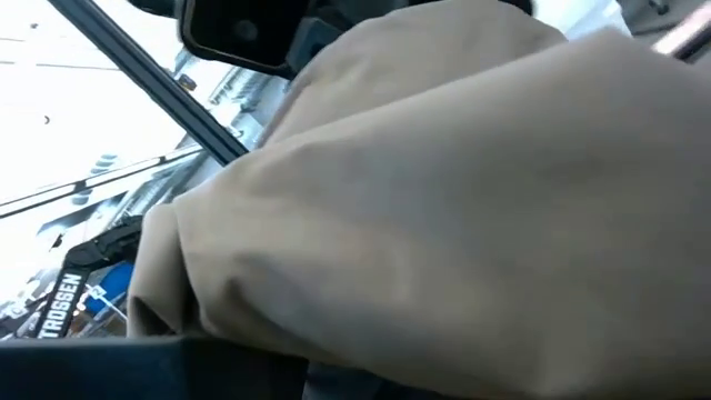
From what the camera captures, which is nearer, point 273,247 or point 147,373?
point 147,373

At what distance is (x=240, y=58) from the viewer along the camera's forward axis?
0.477 feet

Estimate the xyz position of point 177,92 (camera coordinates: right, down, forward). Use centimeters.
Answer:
(-26.6, -16.1, 52.8)

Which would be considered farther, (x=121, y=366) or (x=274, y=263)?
(x=274, y=263)

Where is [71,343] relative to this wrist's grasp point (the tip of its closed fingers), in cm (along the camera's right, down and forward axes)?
(-3.8, -0.5, -7.5)

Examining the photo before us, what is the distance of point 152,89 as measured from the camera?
1.689ft

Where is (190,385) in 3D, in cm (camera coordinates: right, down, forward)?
(-1.8, 2.0, 3.8)

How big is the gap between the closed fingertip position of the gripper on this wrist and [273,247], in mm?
58

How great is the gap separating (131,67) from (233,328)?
0.58 m

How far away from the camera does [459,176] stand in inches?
2.26

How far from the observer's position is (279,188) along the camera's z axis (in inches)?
2.42

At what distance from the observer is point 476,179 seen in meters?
0.06

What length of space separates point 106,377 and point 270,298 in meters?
0.02

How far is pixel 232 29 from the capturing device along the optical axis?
0.14 metres

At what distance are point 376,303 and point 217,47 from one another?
12.9 cm

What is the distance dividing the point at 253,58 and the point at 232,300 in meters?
0.12

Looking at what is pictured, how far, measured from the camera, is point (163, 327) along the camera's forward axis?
62 millimetres

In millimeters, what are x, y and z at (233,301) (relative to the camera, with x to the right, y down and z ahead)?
(-19, 16, 57)

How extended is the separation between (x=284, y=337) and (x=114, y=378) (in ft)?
0.09

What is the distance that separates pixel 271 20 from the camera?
0.460ft

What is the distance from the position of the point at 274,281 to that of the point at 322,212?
14mm

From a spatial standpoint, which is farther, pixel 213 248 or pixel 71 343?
pixel 213 248

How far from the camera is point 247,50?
14.4cm
